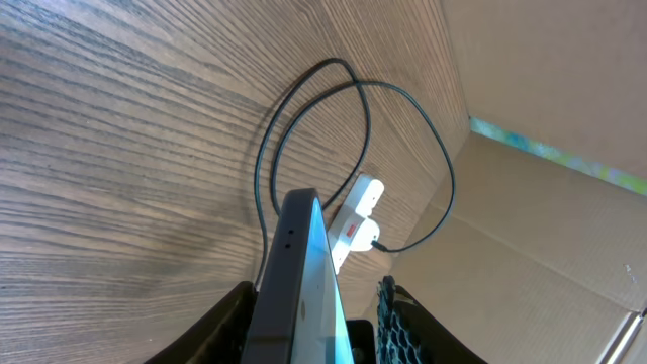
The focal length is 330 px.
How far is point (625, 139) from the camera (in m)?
0.528
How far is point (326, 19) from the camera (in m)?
0.311
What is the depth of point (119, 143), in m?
0.222
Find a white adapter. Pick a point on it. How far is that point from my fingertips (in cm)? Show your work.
Where the fingertips would meet: pixel (321, 298), depth ≈ 9.5 cm
White adapter: pixel (354, 232), depth ≈ 45.9 cm
Forward = object depth - fingertip depth = 45.9 - 9.5 = 36.4 cm
Right of the fingertips ≈ 4.2 cm
Down from the fingertips ≈ 3.5 cm
Straight-line distance = sqrt(forward^2 + right^2 + down^2) = sqrt(36.4^2 + 4.2^2 + 3.5^2) = 36.8 cm
